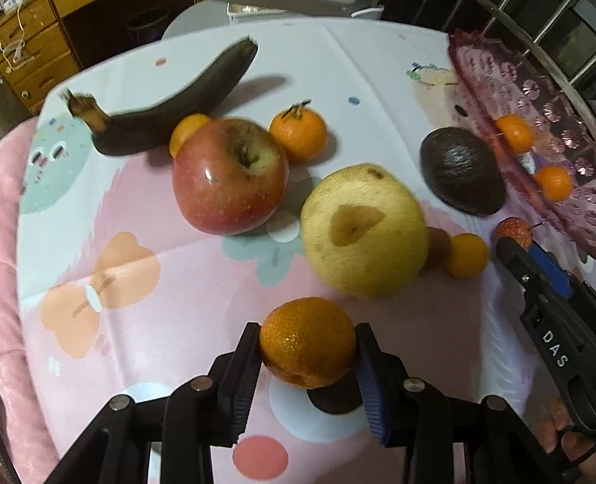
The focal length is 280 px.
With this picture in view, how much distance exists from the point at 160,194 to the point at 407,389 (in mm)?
181

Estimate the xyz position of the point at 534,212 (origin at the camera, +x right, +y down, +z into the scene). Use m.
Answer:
(0.243, -0.036, 0.214)

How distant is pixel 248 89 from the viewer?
212 mm

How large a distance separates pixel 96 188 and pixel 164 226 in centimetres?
7.3

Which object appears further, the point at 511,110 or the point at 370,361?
the point at 511,110

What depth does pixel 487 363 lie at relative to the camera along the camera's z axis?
16.3 centimetres

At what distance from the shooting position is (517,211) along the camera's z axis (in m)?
0.21

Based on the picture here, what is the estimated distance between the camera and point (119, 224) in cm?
16.6

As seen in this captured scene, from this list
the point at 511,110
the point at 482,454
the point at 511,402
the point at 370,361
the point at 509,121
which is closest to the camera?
the point at 482,454

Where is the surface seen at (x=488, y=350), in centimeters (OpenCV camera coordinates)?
(14.4, 8.0, 16.6)

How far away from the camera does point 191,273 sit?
6.37 inches

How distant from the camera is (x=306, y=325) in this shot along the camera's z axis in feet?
0.32

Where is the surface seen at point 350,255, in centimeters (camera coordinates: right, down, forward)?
(2.4, 0.6, 12.7)

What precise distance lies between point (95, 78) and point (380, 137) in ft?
0.99

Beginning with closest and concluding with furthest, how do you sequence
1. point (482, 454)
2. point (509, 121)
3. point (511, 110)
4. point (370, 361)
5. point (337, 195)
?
point (482, 454) → point (370, 361) → point (337, 195) → point (509, 121) → point (511, 110)

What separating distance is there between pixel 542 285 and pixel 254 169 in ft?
0.57

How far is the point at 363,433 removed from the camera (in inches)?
5.59

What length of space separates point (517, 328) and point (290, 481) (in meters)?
0.21

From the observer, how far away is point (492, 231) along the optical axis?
198 millimetres

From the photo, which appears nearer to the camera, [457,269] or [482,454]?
[482,454]

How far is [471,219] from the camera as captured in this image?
198mm

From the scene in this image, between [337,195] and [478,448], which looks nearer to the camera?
[478,448]
